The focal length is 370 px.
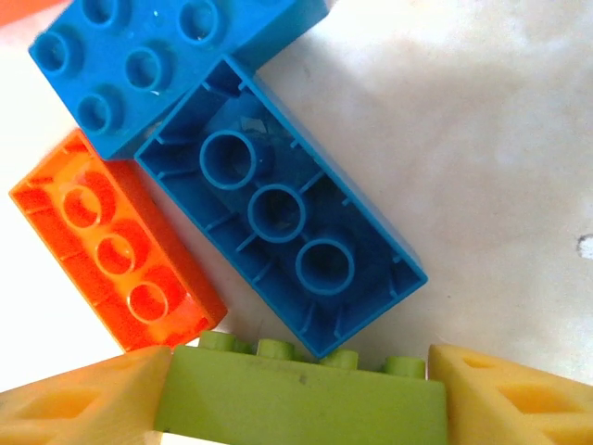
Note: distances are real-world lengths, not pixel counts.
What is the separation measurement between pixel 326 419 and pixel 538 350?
6.3cm

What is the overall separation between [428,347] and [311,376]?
0.042m

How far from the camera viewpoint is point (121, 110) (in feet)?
0.276

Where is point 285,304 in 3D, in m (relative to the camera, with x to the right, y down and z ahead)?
(-0.003, 0.019, 0.089)

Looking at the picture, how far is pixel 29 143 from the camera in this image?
113mm

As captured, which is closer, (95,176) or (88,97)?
(88,97)

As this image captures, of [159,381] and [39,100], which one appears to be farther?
[39,100]

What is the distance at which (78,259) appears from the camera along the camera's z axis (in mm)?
107

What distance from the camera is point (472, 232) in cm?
9.4

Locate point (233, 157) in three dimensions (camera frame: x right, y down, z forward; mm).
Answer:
(-17, -19, 99)

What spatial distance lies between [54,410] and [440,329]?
93 millimetres

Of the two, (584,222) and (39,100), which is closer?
(584,222)

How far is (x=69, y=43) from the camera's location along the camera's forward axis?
0.263 ft

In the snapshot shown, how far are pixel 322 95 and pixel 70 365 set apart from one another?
12.7cm

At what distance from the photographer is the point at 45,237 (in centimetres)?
10.4

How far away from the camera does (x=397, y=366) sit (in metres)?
0.086

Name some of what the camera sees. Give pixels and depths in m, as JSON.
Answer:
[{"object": "orange brick", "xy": [112, 251], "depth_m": 0.108}, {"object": "lime-green brick", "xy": [296, 408], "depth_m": 0.077}, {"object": "cream-marbled table", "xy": [482, 139], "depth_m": 0.089}, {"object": "blue brick", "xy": [279, 233], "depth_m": 0.089}]

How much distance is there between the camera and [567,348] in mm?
95
